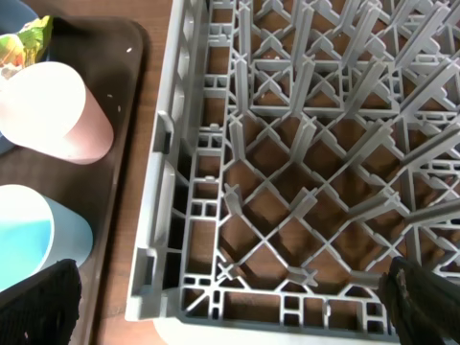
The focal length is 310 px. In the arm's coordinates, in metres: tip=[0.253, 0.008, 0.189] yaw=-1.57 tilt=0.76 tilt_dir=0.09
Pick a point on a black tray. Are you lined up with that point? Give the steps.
Black tray: pixel (97, 43)
Going straight down, the gripper lands at: (245, 279)
Error right in the image ≈ -0.175 m
Error up in the image ≈ 0.263 m
Image right, in the arm's axes = (cos(yaw), sin(yaw)) = (cos(-1.57), sin(-1.57)) = (0.001, -1.000)
Image up, in the arm's axes = (-sin(yaw), cos(yaw)) = (1.000, 0.001)
Move = error right · image right + error up · image up = -0.175 · (0.001, -1.000) + 0.263 · (1.000, 0.001) = (0.263, 0.175) m
Target = tip + move = (0.253, 0.008) + (0.263, 0.175) = (0.516, 0.183) m
Length of the move = √(0.263² + 0.175²) = 0.316 m
Lined up (within 0.02 m)? 0.316 ≥ 0.02, so no
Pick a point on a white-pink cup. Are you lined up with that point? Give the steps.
White-pink cup: pixel (52, 120)
Going straight down, the gripper lands at: (245, 279)
Error right in the image ≈ -0.166 m
Error up in the image ≈ 0.129 m
Image right, in the arm's axes = (cos(yaw), sin(yaw)) = (cos(-1.57), sin(-1.57)) = (0.001, -1.000)
Image up, in the arm's axes = (-sin(yaw), cos(yaw)) = (1.000, 0.001)
Move = error right · image right + error up · image up = -0.166 · (0.001, -1.000) + 0.129 · (1.000, 0.001) = (0.129, 0.166) m
Target = tip + move = (0.253, 0.008) + (0.129, 0.166) = (0.382, 0.174) m
Length of the move = √(0.129² + 0.166²) = 0.210 m
Lined up (within 0.02 m)? 0.210 ≥ 0.02, so no
